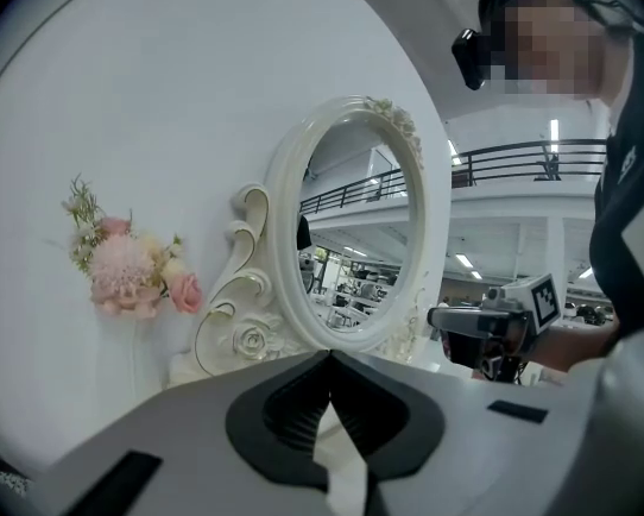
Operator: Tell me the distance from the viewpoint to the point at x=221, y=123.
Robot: 0.229m.
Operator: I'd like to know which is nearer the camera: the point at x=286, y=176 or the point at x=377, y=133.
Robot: The point at x=286, y=176.
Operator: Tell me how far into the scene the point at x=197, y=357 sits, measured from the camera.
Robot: 0.214m.
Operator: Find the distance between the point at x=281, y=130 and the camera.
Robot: 0.281m.
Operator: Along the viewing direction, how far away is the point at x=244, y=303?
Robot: 0.261m.
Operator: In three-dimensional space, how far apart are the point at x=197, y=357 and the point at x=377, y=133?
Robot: 0.646m.
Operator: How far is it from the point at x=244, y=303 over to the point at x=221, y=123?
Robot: 0.290m.
